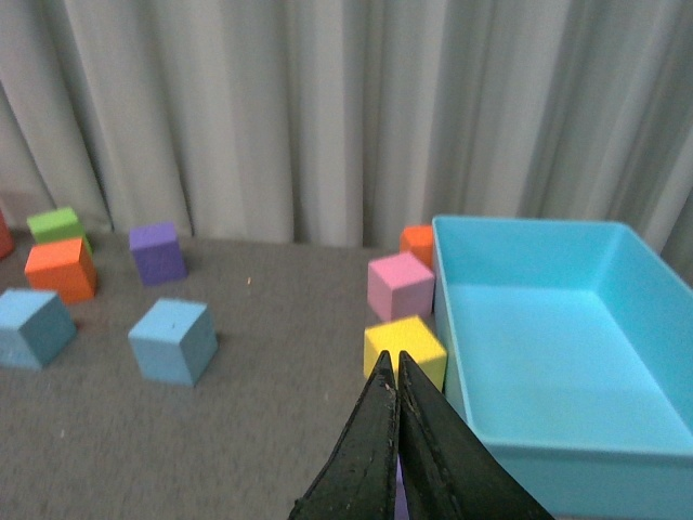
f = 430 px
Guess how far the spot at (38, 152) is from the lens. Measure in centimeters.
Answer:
63.5
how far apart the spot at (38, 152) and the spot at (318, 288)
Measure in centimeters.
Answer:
46.8
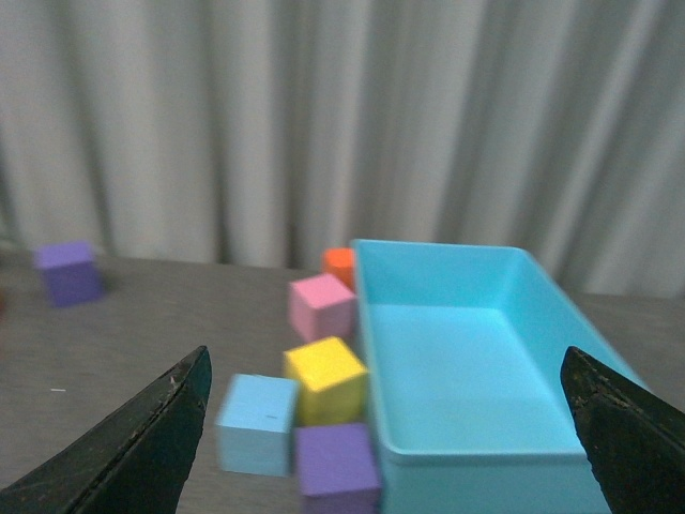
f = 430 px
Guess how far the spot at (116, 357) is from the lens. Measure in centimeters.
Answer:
48.4
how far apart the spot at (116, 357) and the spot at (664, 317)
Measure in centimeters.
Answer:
78.0
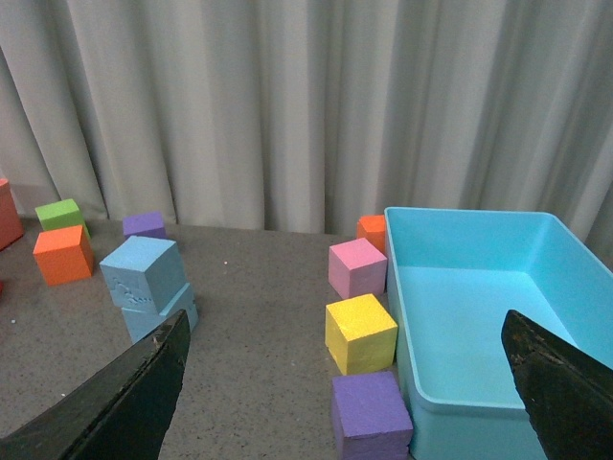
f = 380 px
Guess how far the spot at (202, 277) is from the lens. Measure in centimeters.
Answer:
58.4
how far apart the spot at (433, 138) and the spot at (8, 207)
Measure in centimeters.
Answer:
73.9
